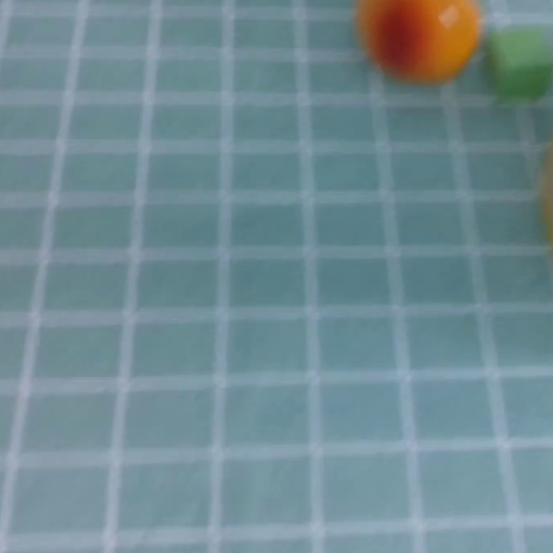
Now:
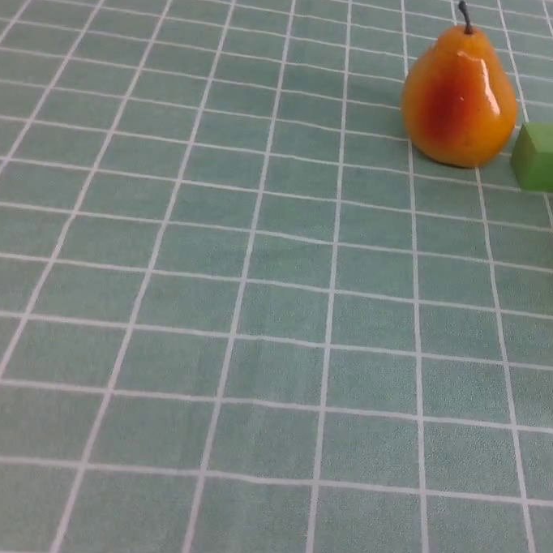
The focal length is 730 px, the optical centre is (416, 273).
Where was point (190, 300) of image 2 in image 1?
[171, 289]
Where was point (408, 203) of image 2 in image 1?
[374, 139]
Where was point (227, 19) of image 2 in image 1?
out of view
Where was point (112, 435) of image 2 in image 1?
[119, 444]
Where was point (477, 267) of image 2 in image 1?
[450, 207]
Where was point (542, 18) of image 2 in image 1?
out of view
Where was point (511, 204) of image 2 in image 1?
[484, 122]
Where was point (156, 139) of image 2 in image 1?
[111, 100]
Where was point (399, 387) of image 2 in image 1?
[378, 355]
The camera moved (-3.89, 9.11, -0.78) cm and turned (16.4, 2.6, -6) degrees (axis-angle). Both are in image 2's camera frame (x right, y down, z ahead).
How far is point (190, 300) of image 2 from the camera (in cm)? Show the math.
Same point in image 1: (171, 289)
Lens distortion: small
Without the rotation = (171, 289) rotated by (-16.4, -2.6, 6) degrees = (110, 477)
Shift in y = 477 - 300 = 177 px
Pixels from centre = 477 - 273 = 204 px
Depth = (focal length · move down - pixels from centre · move ahead) / shift = (730 · 9.11 - 204 · (-0.78)) / 177 = (6650.3 - (-159.12)) / 177 = 6809.42 / 177 = 38.5 cm
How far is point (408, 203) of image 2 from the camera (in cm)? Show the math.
Same point in image 1: (374, 139)
Lens distortion: small
Without the rotation = (374, 139) rotated by (-16.4, -2.6, 6) degrees = (344, 344)
Shift in y = 344 - 203 = 141 px
Pixels from centre = 344 - 273 = 71 px
Depth = (focal length · move down - pixels from centre · move ahead) / shift = (730 · 9.11 - 71 · (-0.78)) / 141 = (6650.3 - (-55.38)) / 141 = 6705.68 / 141 = 47.6 cm
